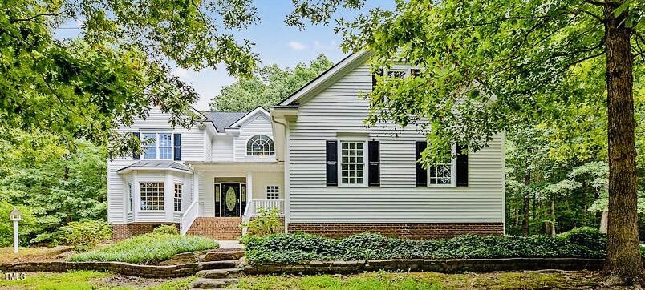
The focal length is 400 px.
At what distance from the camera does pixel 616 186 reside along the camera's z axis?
6312 millimetres

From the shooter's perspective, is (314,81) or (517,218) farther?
(517,218)

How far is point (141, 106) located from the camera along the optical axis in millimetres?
7664

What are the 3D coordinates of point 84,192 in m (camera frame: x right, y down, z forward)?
(-12.33, 2.47, 20.97)

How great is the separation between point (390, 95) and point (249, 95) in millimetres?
31864

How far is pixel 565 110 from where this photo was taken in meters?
8.75

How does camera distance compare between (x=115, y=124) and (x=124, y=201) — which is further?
(x=124, y=201)

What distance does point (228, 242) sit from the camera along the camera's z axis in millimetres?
14656

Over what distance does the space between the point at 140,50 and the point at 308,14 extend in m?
3.25

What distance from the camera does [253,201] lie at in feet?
55.4

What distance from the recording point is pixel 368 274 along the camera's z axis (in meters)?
7.39

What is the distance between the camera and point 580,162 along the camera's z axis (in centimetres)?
1883

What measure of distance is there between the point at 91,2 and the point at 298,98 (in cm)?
616

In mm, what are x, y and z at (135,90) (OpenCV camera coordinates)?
(-2639, -774, 5699)

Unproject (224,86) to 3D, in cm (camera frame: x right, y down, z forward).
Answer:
(-1004, -602, 4131)

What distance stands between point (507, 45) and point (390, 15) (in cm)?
271

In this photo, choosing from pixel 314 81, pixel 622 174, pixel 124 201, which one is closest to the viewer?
pixel 622 174

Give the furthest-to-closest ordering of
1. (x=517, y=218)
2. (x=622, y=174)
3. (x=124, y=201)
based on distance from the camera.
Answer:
1. (x=517, y=218)
2. (x=124, y=201)
3. (x=622, y=174)

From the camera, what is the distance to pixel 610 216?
642 centimetres

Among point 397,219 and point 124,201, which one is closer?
point 397,219

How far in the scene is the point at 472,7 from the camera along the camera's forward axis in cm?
670

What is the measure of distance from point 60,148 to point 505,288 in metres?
12.6

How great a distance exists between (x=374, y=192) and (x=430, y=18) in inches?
238
